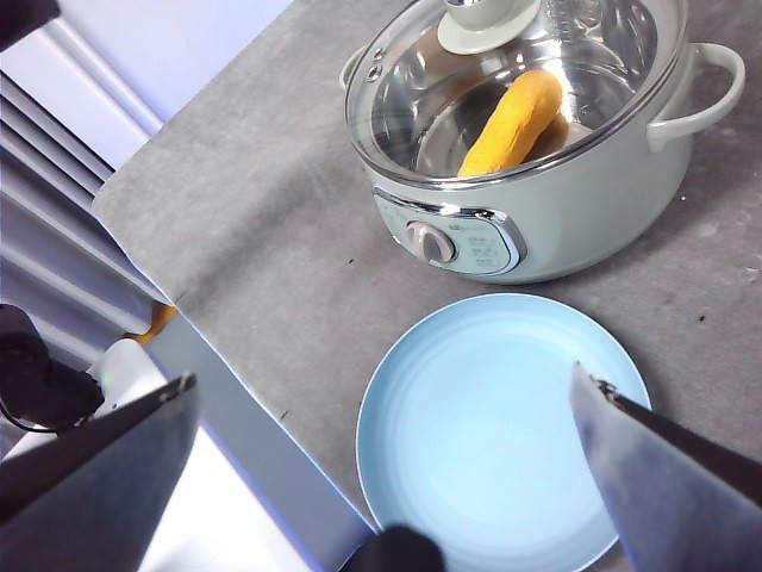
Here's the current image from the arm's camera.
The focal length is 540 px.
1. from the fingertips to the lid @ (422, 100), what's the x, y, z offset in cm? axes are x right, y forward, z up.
(2.8, 35.1, 19.2)
